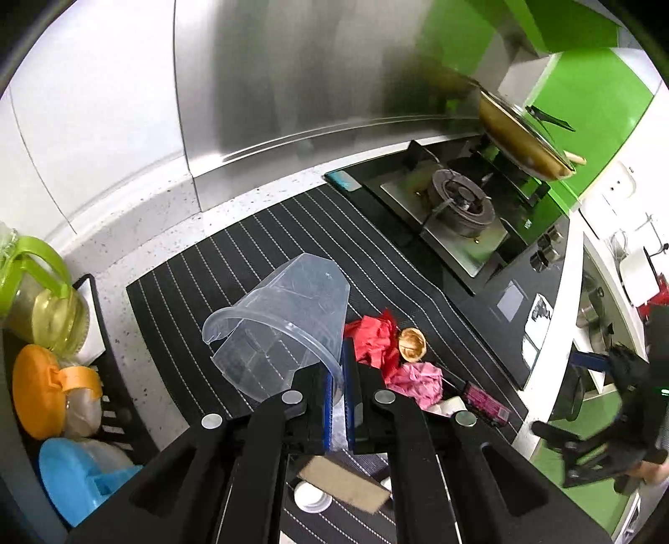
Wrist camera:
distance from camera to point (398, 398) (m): 0.077
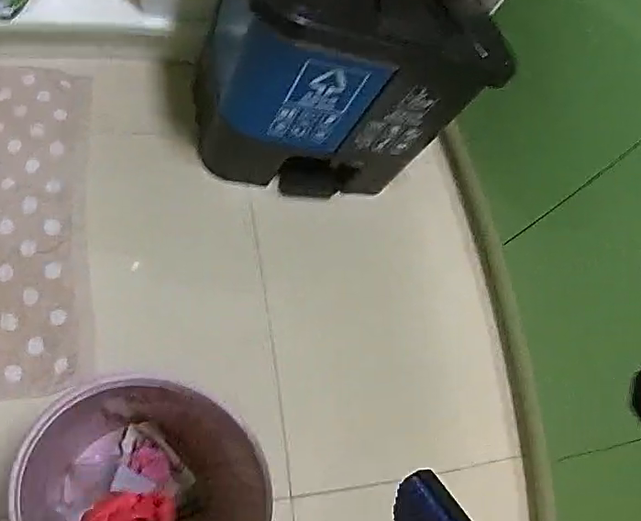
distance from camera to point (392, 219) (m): 1.041
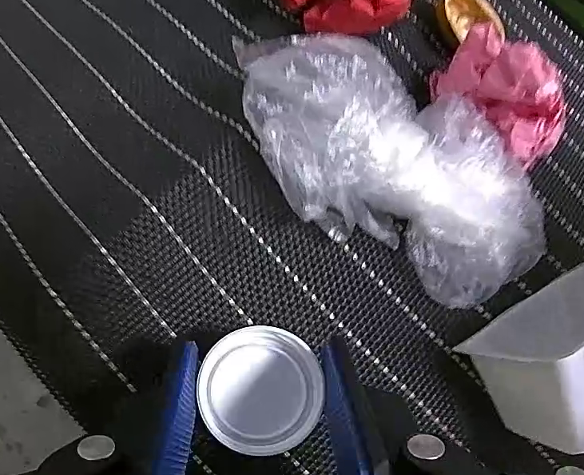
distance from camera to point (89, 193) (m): 0.148
